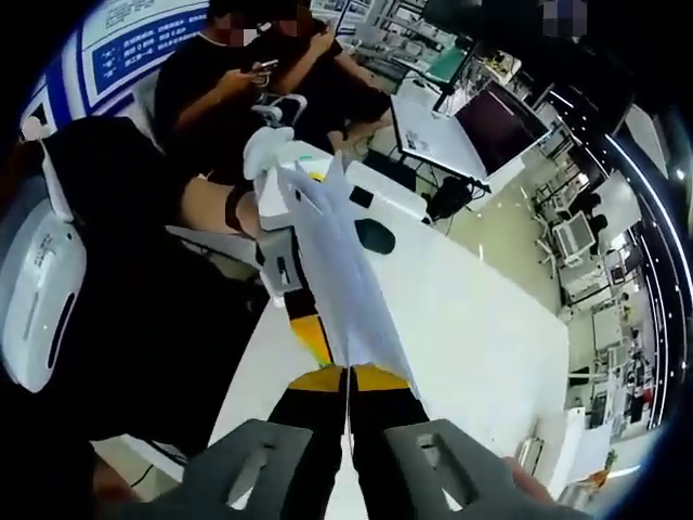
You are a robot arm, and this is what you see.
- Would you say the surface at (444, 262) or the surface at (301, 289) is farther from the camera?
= surface at (444, 262)
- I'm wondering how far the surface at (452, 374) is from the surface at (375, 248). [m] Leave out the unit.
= 0.312
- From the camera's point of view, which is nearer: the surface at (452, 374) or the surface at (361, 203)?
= surface at (452, 374)
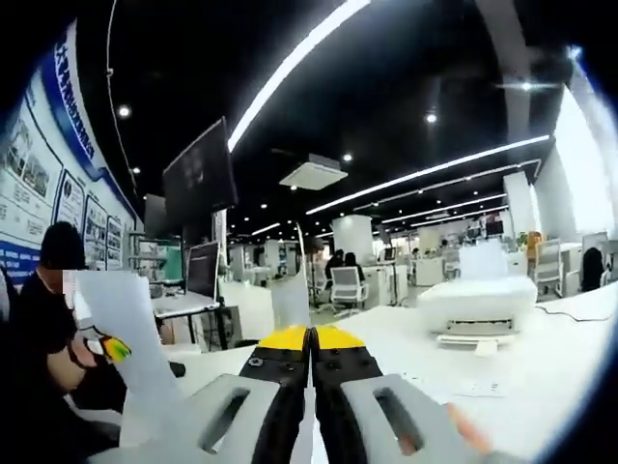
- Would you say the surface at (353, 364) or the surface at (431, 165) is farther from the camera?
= surface at (431, 165)
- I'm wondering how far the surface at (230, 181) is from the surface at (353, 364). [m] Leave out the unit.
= 0.697
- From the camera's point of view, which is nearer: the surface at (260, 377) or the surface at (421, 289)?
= surface at (260, 377)
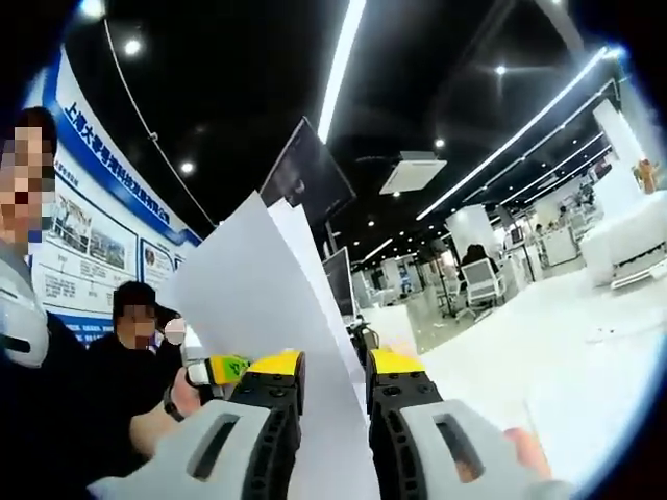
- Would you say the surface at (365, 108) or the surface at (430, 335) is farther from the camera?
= surface at (430, 335)
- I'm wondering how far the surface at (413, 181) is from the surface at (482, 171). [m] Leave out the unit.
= 2.154
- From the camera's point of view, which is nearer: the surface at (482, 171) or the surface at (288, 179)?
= surface at (288, 179)
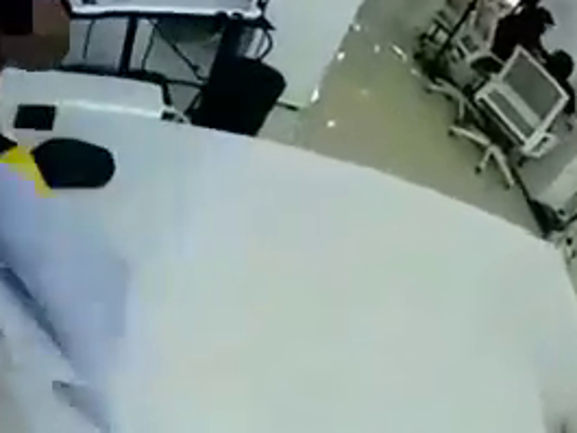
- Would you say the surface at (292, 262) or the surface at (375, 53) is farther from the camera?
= surface at (375, 53)
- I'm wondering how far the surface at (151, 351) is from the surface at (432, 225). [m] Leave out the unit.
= 0.512
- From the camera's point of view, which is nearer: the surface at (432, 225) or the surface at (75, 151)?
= surface at (75, 151)
